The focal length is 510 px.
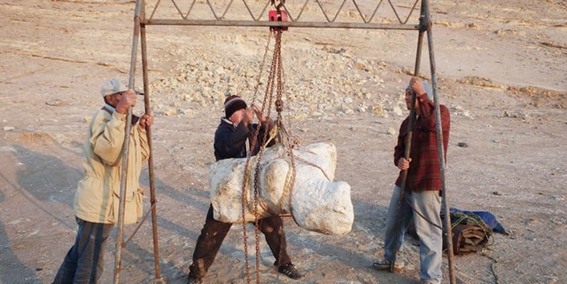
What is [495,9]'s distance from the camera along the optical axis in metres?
24.4

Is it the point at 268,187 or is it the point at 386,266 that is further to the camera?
the point at 386,266

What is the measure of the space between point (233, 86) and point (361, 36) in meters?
7.71

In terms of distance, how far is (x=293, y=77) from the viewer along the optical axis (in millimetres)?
15516

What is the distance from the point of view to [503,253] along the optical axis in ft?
17.3

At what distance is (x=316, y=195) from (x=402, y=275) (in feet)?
6.51

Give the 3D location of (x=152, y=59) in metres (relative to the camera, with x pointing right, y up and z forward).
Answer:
(-3.97, 2.48, 15.55)

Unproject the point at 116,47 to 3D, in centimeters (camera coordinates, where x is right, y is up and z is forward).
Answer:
(-516, 290, 1589)

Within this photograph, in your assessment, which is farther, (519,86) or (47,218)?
(519,86)

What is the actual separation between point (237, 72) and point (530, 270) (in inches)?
439

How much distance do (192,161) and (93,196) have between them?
16.1ft

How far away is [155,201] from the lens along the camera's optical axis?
14.1 feet

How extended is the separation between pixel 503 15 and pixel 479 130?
47.9 feet

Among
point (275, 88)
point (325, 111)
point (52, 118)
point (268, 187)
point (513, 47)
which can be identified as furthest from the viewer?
point (513, 47)

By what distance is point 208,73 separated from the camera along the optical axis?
47.8 ft

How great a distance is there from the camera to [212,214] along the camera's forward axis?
166 inches

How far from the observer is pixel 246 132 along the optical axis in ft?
13.4

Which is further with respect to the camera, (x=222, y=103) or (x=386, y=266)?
(x=222, y=103)

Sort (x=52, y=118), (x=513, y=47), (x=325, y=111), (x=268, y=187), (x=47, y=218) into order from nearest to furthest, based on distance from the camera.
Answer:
(x=268, y=187), (x=47, y=218), (x=52, y=118), (x=325, y=111), (x=513, y=47)

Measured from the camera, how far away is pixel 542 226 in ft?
19.7

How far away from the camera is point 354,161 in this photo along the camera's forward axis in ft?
29.1

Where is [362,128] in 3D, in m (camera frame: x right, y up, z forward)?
(1.66, 0.29, 10.89)

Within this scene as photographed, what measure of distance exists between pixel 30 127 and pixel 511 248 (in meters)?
8.51
